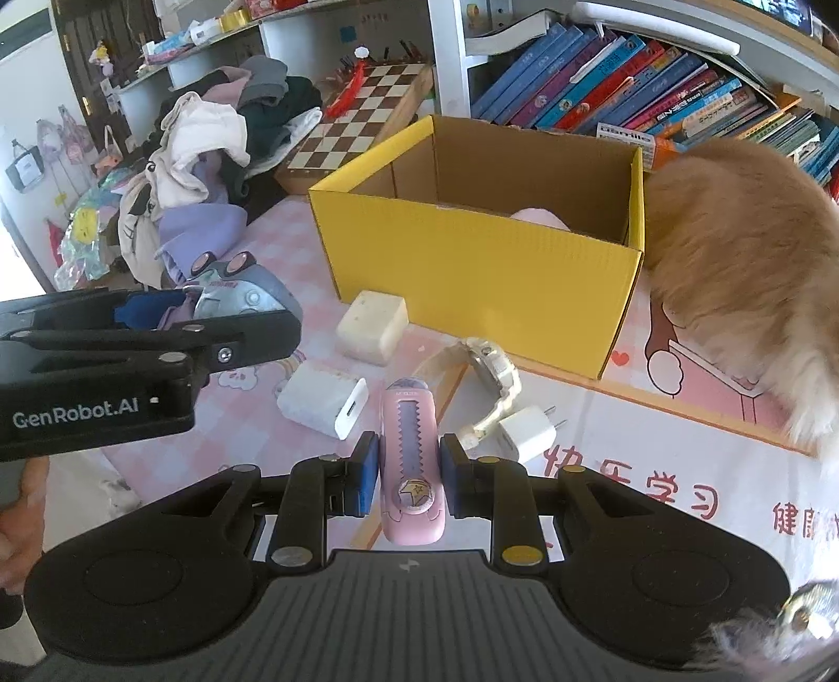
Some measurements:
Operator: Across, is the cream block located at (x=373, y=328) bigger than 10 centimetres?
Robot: No
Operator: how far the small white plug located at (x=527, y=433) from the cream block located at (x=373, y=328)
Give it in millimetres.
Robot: It's about 139 millimetres.
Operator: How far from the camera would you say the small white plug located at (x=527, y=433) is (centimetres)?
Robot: The camera is 22.6 centimetres from the small white plug located at (x=527, y=433).
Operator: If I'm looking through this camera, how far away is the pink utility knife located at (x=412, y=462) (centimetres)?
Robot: Maybe 12.7 centimetres.
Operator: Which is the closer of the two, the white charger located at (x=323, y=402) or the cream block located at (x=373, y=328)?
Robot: The white charger is nearer the lens.
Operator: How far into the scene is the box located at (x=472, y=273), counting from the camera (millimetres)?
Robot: That's 257 millimetres.
